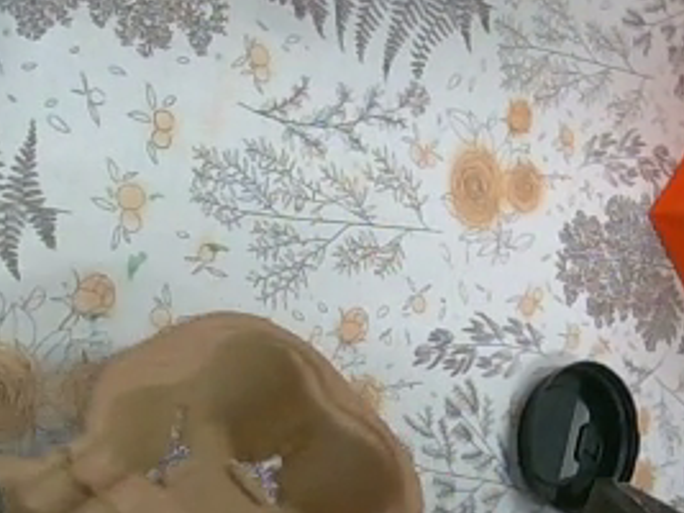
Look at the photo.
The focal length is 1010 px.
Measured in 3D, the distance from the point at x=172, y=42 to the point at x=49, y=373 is 149 mm.
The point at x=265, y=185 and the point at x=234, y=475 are 172 mm apart.
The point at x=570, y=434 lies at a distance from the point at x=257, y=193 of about 255 mm.
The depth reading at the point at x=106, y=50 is 414 mm.
